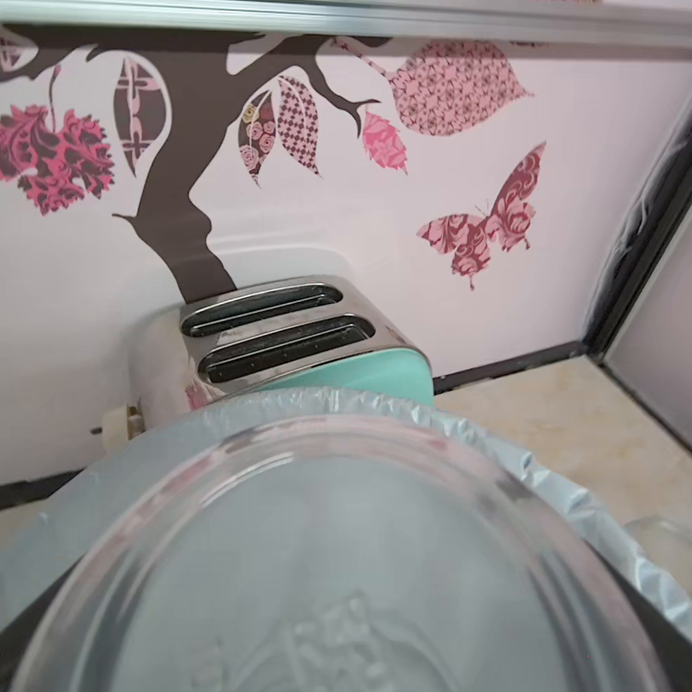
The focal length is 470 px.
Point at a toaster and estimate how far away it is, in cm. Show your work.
Pixel: (300, 331)
Opposite edges: (129, 361), (404, 337)
Apparent size = √((404 − 129)² + (361 − 337)²) = 276 px
Physical size ≈ 23.9 cm
Depth = focal length × physical size ÷ apparent size = 470 × 23.9 ÷ 276 = 40.7 cm
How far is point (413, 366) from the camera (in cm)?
40.7
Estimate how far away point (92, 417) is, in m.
0.496
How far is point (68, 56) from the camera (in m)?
0.325
